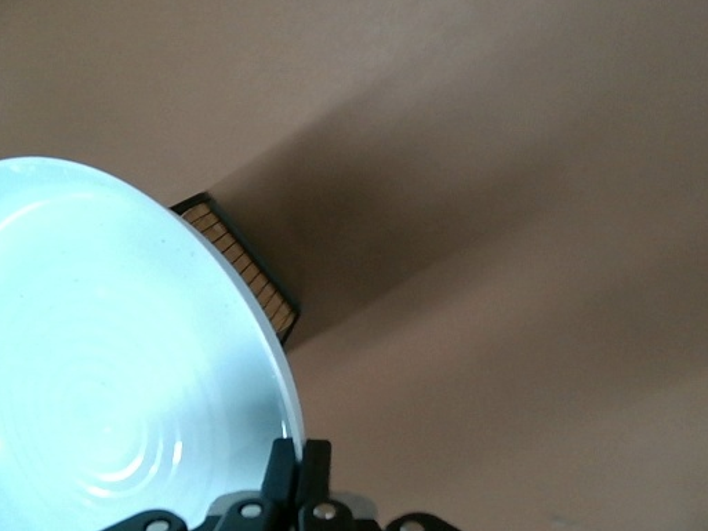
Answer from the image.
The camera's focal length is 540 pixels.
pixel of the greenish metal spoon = not in frame
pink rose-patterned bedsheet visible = no
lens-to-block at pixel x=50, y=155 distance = not found
